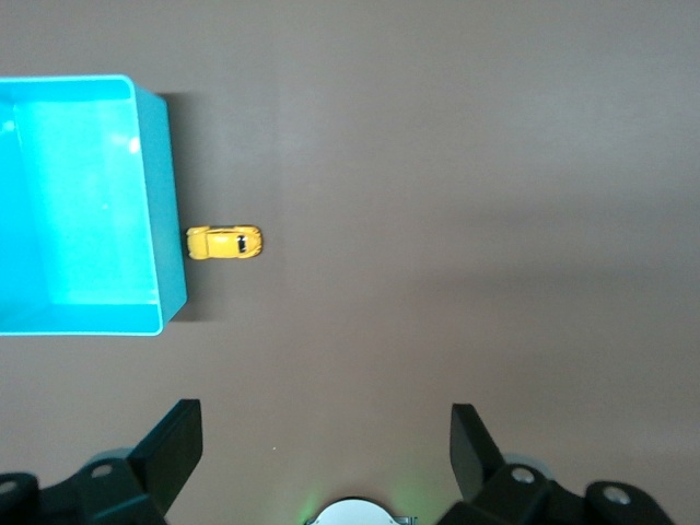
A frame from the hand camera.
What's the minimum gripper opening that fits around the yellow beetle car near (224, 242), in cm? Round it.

Close to 4cm.

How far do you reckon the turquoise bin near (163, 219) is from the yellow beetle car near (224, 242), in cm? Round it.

I'd say 9cm.

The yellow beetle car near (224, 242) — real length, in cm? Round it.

It's about 11cm long.

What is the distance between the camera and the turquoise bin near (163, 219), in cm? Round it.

I'd estimate 57cm.

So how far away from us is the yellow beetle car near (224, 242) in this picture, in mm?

That's 597mm.

